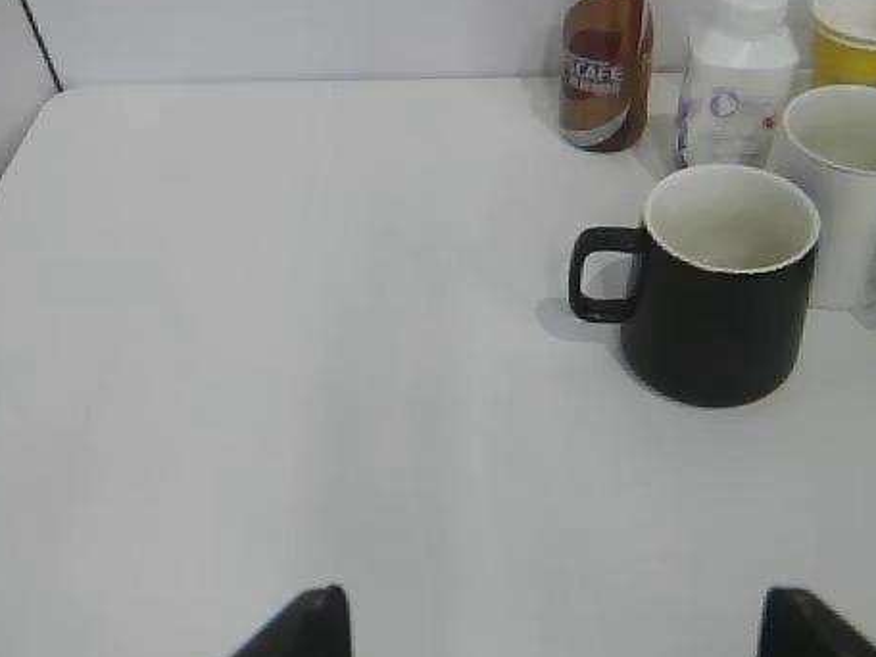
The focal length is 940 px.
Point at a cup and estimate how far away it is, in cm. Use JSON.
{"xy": [709, 316], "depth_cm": 41.7}
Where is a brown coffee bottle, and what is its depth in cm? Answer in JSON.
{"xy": [608, 27], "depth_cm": 55.8}
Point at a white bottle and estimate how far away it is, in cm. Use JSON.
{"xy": [744, 52], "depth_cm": 51.1}
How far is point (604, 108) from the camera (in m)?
0.590
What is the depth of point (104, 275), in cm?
52.3
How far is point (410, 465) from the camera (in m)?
0.433
